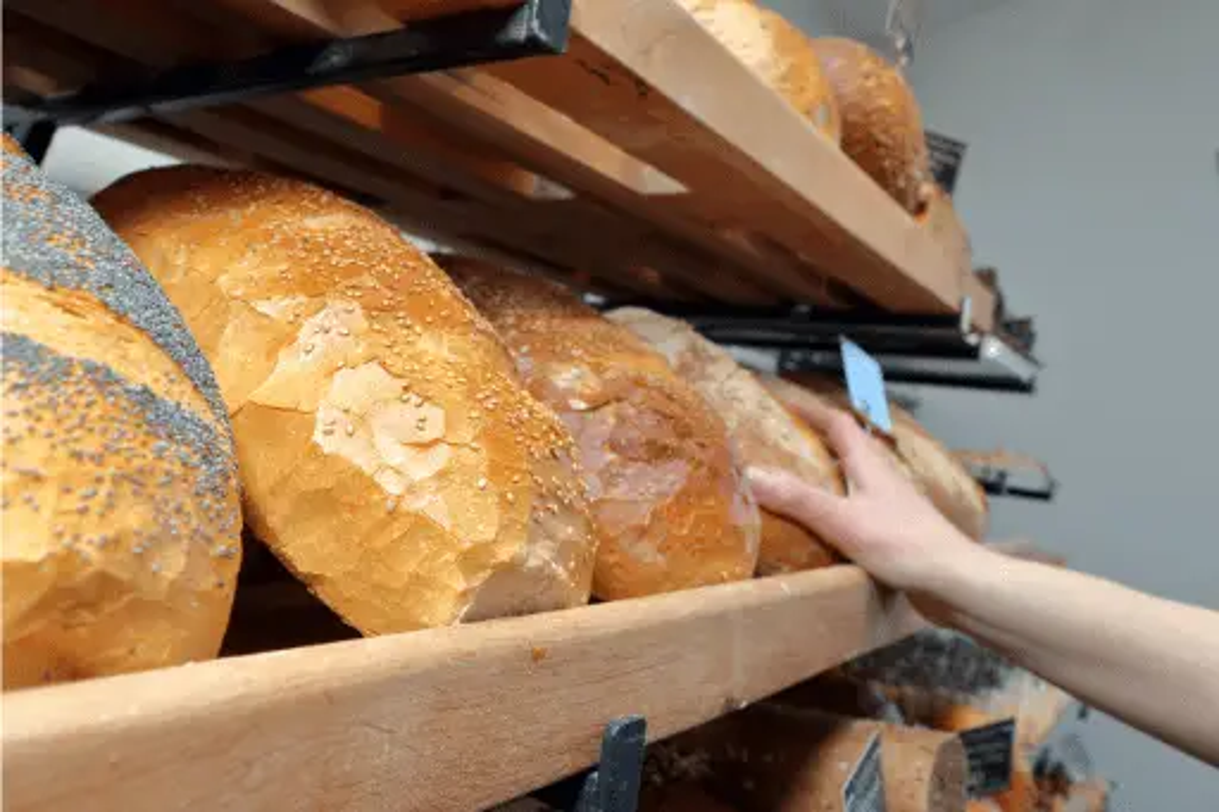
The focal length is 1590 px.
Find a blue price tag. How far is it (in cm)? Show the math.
Position in the image: (865, 386)
Opposite edges: (846, 339), (884, 432)
Apparent size = √((884 - 846)² + (432 - 339)²) = 100 px
True size ≈ 6.9 cm
Distance from the camera = focal length · true size / apparent size = 1590 · 6.9 / 100 = 109.7 cm
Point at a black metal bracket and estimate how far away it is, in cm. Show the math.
Position in the image: (877, 334)
Opposite edges: (644, 305), (1039, 363)
Apparent size = √((1039 - 644)² + (363 - 305)²) = 399 px
True size ≈ 34.0 cm
Distance from the camera = focal length · true size / apparent size = 1590 · 34.0 / 399 = 135.5 cm
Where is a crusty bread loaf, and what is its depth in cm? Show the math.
Position in the image: (363, 406)
Opposite edges: (172, 172), (534, 610)
Apparent size = √((534 - 172)² + (610 - 172)²) = 568 px
True size ≈ 25.3 cm
Distance from the camera = focal length · true size / apparent size = 1590 · 25.3 / 568 = 70.8 cm
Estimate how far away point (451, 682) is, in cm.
62.9
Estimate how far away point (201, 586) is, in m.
0.609
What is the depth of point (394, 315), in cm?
73.3
